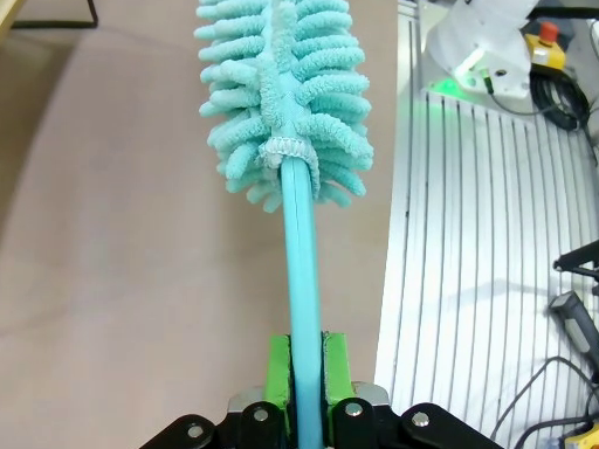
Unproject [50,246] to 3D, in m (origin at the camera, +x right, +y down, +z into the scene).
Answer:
(-0.253, 0.021, 0.382)

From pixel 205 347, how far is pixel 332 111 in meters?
0.302

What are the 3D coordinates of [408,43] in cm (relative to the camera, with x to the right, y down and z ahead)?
(20.5, -33.6, 72.6)

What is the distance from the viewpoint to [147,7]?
1.610ft

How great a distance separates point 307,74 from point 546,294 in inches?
25.47

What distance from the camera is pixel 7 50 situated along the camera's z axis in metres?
0.443

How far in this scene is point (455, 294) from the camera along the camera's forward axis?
58.5cm

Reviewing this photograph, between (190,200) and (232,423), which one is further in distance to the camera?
(190,200)

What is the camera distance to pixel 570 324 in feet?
1.883

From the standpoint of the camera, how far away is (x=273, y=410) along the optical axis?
0.104 metres

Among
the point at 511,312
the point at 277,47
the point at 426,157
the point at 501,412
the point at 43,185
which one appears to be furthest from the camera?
the point at 426,157

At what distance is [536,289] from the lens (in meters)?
0.611

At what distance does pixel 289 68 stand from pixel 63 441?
1.286 feet

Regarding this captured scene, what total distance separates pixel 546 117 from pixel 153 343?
2.622ft

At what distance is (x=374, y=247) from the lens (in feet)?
1.435

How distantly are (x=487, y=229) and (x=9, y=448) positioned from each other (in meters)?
0.701

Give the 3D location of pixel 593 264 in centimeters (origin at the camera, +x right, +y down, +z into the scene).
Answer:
(45.7, 5.8, 54.7)

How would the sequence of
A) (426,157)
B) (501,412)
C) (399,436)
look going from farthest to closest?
(426,157)
(501,412)
(399,436)

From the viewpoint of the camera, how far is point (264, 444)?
0.302 feet

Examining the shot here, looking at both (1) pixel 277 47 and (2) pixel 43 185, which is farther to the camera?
(2) pixel 43 185

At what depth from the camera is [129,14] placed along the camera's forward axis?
0.483m

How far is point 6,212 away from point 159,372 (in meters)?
0.241

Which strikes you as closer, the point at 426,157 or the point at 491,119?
the point at 426,157
